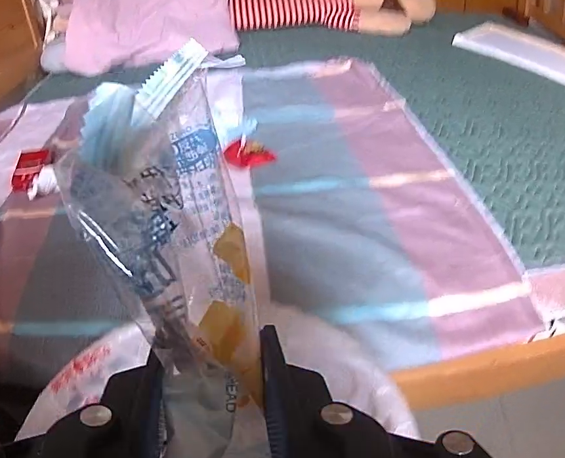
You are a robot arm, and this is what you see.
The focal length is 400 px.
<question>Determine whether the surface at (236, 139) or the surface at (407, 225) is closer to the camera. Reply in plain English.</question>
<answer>Between the surface at (236, 139) and the surface at (407, 225), the one more in the foreground is the surface at (407, 225).</answer>
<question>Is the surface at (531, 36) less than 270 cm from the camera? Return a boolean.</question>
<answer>true</answer>
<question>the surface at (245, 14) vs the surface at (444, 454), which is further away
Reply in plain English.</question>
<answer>Of the surface at (245, 14) and the surface at (444, 454), the one sitting further away is the surface at (245, 14).</answer>
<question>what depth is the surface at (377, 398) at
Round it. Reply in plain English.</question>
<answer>The distance between the lens and the surface at (377, 398) is 23 cm.</answer>
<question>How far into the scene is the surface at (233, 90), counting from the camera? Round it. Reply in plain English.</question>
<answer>In camera coordinates, the surface at (233, 90) has a depth of 78 cm.</answer>
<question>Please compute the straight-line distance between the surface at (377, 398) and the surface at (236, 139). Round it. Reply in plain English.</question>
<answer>The actual distance between the surface at (377, 398) and the surface at (236, 139) is close to 47 cm.</answer>
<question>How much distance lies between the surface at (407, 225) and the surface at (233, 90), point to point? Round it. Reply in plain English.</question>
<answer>The distance separating the surface at (407, 225) and the surface at (233, 90) is roughly 48 cm.</answer>
